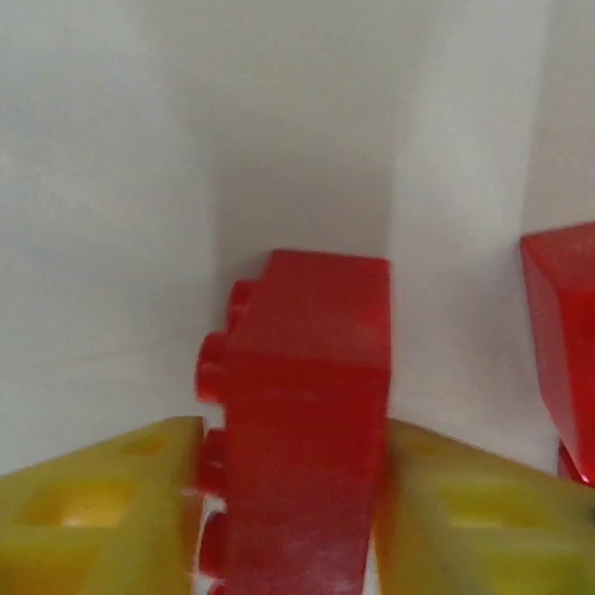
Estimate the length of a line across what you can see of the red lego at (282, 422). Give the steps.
True size ≈ 1.9 cm
Endpoints: (226, 422), (385, 422)
Apparent size = 385 - 226 = 159 px
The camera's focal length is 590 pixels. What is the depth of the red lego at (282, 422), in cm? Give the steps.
Depth = focal length × true size / apparent size = 590 × 1.9 / 159 = 7.1 cm
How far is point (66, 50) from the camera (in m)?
0.087
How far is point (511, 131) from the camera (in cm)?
8.5
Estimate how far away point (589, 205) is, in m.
0.088
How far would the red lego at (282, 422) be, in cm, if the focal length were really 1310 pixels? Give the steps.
Depth = focal length × true size / apparent size = 1310 × 1.9 / 159 = 15.7 cm
